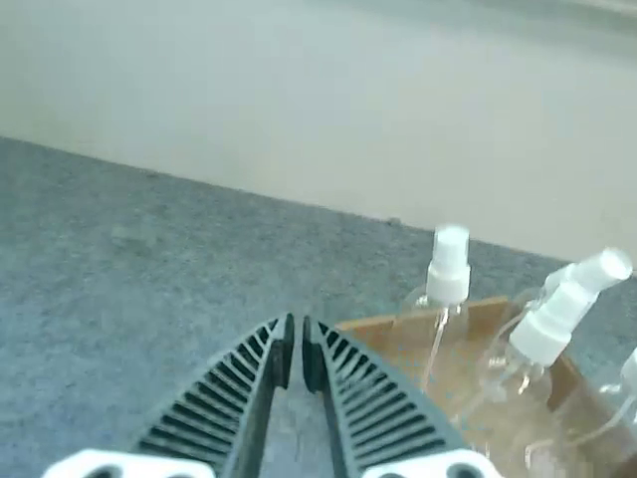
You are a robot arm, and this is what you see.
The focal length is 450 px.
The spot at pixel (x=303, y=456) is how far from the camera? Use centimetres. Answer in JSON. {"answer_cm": 27}
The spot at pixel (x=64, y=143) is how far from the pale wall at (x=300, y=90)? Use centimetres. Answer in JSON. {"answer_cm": 28}
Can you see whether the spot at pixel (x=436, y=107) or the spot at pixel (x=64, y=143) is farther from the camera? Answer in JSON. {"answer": "spot at pixel (x=64, y=143)"}
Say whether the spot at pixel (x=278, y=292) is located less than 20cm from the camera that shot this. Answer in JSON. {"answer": false}
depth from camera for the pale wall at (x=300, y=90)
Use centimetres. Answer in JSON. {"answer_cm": 40}
